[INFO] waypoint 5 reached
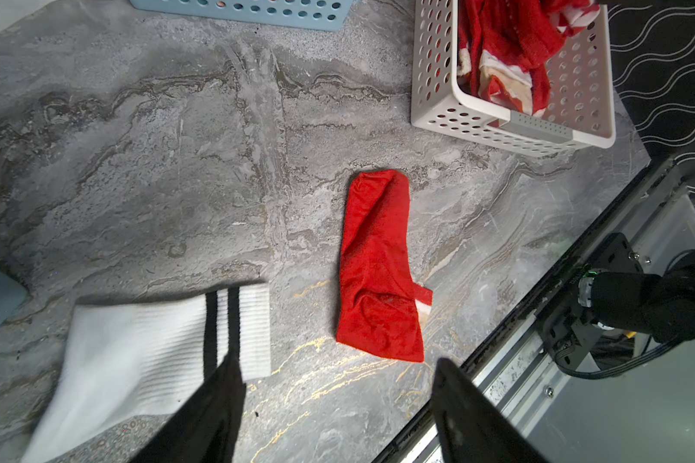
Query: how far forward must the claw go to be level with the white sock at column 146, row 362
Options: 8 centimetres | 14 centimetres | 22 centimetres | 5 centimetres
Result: 8 centimetres
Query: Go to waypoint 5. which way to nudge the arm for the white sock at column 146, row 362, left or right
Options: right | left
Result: left
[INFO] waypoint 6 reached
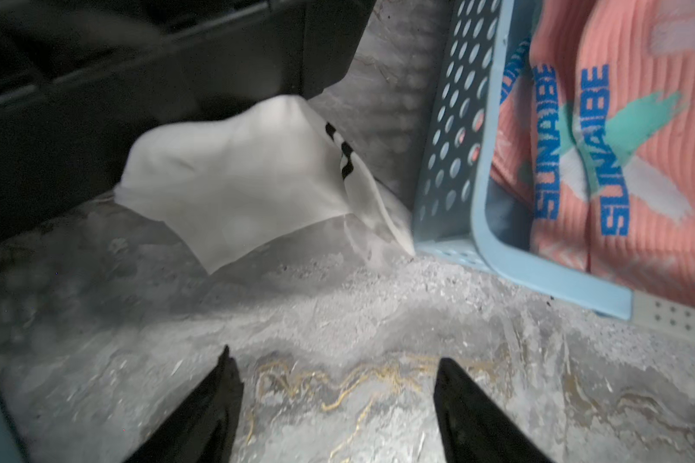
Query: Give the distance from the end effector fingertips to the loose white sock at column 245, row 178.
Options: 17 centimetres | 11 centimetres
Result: 11 centimetres
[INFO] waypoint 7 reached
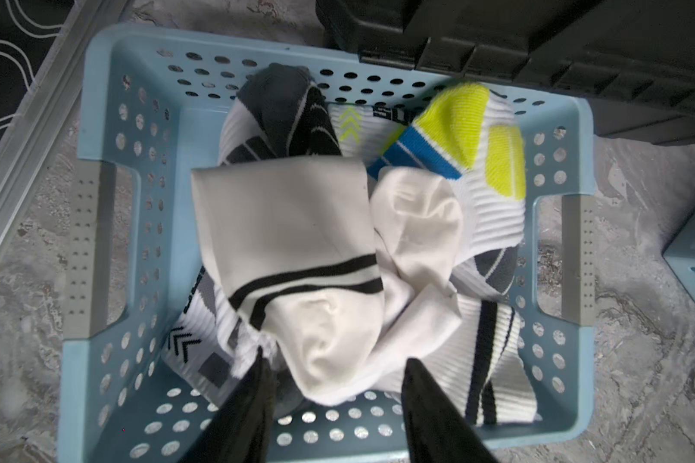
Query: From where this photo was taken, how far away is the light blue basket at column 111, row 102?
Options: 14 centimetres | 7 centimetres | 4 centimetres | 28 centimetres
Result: 14 centimetres
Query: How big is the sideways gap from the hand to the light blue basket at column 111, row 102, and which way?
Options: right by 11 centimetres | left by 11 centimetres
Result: left by 11 centimetres
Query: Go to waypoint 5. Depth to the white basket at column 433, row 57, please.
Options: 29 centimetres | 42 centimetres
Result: 29 centimetres
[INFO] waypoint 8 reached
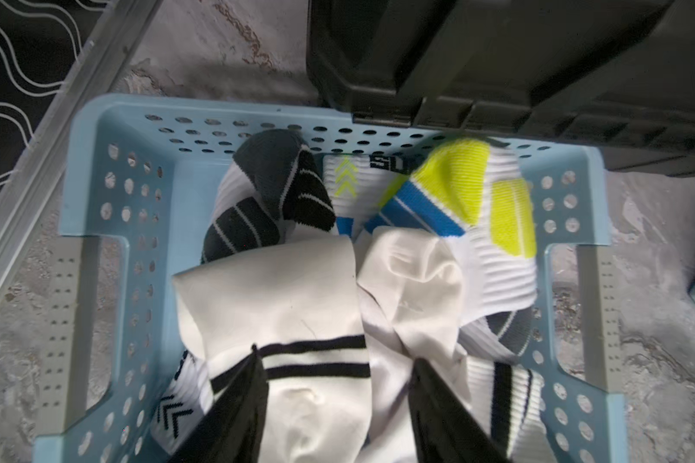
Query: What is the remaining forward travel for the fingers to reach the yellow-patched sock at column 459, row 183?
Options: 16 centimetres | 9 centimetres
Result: 9 centimetres
